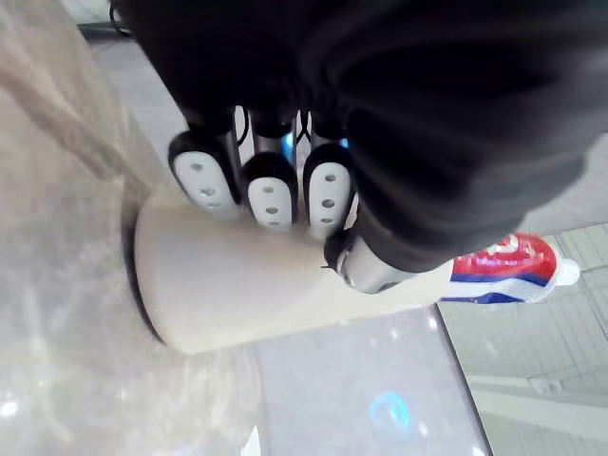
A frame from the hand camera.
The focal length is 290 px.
<question>I need the actual distance from the surface at (52, 99) to the cup @ (248, 285), not the on-screen one. [inches] Leave out the unit.</question>
<answer>3.7</answer>
<question>Along the viewing direction, how far away is the surface at (387, 206), in inches? Leave out the unit.</question>
<answer>3.0</answer>
<question>Give the 3D distance separating the surface at (81, 308) and the surface at (340, 238). [inches] Leave out the unit.</question>
<answer>3.7</answer>
